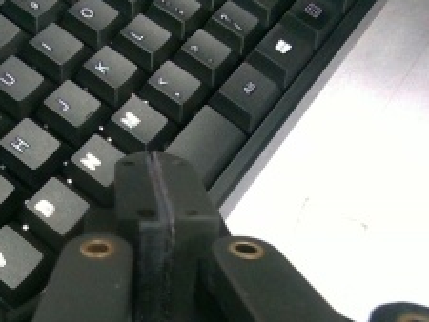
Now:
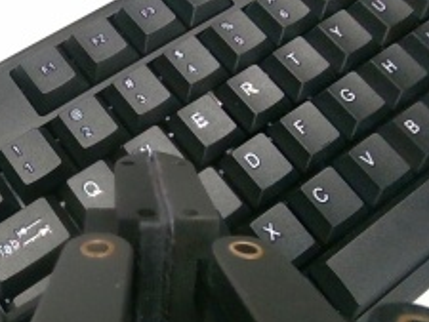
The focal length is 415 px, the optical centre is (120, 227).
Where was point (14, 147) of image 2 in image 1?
out of view
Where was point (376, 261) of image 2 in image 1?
out of view
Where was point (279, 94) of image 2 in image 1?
out of view
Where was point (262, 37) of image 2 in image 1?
out of view
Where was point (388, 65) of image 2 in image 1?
[16, 145]
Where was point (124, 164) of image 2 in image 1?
on the gripper
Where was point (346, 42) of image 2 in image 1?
out of view
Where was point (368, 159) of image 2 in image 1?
out of view
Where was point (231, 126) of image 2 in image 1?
out of view
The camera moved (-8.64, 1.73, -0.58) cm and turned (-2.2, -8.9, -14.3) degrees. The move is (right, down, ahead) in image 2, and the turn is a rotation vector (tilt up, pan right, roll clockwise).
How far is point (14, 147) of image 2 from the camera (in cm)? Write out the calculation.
Match in image 1: out of view, so can't triangulate
Estimated depth ≈ 11.5 cm
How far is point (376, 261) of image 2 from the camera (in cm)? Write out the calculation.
Match in image 1: out of view, so can't triangulate
Estimated depth ≈ 11.0 cm
